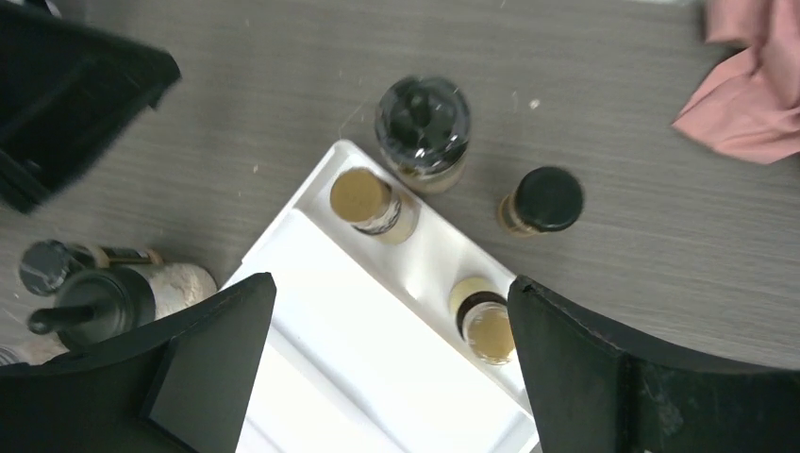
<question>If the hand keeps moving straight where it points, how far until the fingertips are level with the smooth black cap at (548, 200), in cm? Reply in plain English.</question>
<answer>The approach depth from the fingertips to the smooth black cap at (548, 200) is about 9.3 cm.</answer>
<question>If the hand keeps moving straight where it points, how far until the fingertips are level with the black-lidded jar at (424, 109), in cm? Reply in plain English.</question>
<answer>The approach depth from the fingertips to the black-lidded jar at (424, 109) is about 14.2 cm.</answer>
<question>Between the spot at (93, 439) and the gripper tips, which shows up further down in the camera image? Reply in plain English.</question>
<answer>The spot at (93, 439) is further down in the camera image.</answer>
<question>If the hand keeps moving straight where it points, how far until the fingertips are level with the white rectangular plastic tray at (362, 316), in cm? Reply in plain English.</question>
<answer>The approach depth from the fingertips to the white rectangular plastic tray at (362, 316) is about 9.3 cm.</answer>
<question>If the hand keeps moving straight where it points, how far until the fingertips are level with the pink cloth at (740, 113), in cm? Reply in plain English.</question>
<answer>The approach depth from the fingertips to the pink cloth at (740, 113) is about 19.3 cm.</answer>
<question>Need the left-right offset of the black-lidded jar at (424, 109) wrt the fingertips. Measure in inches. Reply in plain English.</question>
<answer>Taken left-right from the claw, the black-lidded jar at (424, 109) is located 0.9 in right.</answer>
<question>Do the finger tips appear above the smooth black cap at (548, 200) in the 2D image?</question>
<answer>No.</answer>
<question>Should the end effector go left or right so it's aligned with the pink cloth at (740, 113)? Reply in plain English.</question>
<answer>Relative to the end effector, the pink cloth at (740, 113) falls on the right.</answer>
